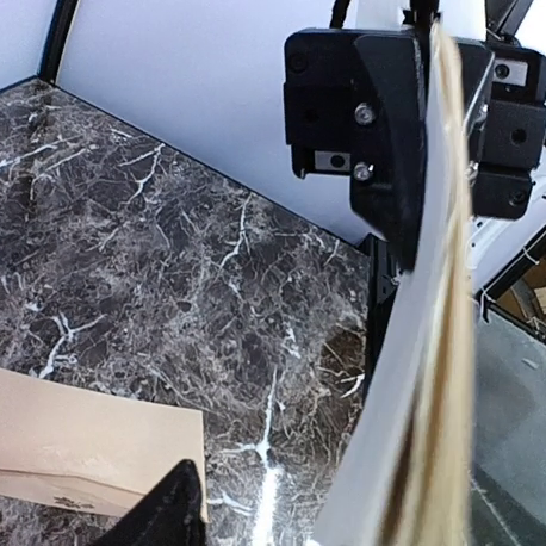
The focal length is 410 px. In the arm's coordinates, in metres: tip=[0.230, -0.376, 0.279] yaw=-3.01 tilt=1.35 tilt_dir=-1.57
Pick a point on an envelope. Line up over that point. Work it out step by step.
Envelope: at (39, 441)
Spot straight below the gripper: below the picture
Error right in the picture ~ -0.111 m
Error up in the picture ~ 0.073 m
Picture right, in the arm's axes = (cos(yaw), sin(yaw)) = (cos(-3.01), sin(-3.01)) = (-0.991, -0.131)
Picture up, in the arm's axes = (-sin(yaw), cos(yaw)) = (0.131, -0.991)
Move = error right * picture right + error up * picture up = -0.111 * (-0.991, -0.131) + 0.073 * (0.131, -0.991) = (0.120, -0.058) m
Target = tip + move = (0.230, -0.376) + (0.120, -0.058) = (0.350, -0.434) m
Length of the move = sqrt(0.120**2 + (-0.058)**2) = 0.133 m
Lined up to begin with (within 0.02 m)? 0.133 >= 0.02, so no
